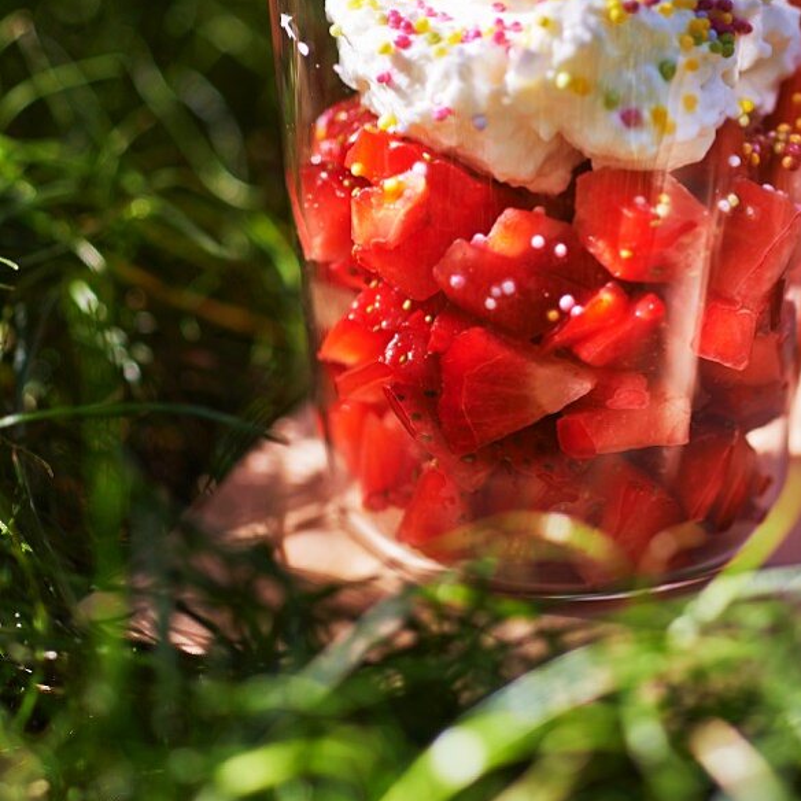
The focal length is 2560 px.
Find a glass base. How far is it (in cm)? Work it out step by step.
Location: (556, 583)
Edges: (371, 550), (750, 538)
Size in pixels = sqrt((750 - 371)^2 + (550 - 538)^2) = 379 px
Actual size ≈ 5.5 cm
Distance from the camera = focal length * actual size / size in pixels = 2560 * 5.5 / 379 = 37.2 cm
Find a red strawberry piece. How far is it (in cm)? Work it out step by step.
Location: (502, 387)
Edges: (440, 394), (594, 376)
Size in pixels = sqrt((594 - 440)^2 + (394 - 376)^2) = 155 px
Actual size ≈ 2.1 cm
Distance from the camera = focal length * actual size / size in pixels = 2560 * 2.1 / 155 = 34.7 cm
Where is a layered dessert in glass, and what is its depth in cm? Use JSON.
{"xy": [561, 170], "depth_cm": 33.7}
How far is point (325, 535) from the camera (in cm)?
38.3
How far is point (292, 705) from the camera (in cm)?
31.5
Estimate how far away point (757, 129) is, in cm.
34.9
